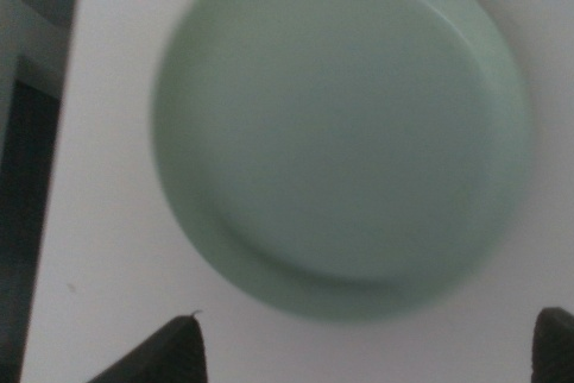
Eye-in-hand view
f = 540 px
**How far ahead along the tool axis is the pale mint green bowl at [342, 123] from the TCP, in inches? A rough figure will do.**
That'd be 7 in.

